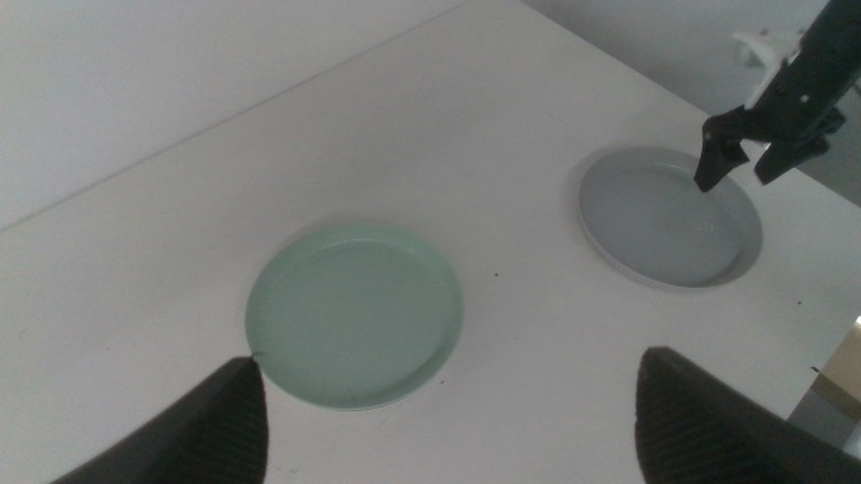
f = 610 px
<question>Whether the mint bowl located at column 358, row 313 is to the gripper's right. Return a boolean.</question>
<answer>False</answer>
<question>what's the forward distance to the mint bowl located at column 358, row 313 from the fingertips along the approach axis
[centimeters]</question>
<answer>About 38.4 cm.</answer>
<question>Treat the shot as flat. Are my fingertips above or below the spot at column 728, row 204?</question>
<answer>Below.</answer>
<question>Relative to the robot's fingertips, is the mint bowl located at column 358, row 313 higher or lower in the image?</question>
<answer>Higher.</answer>
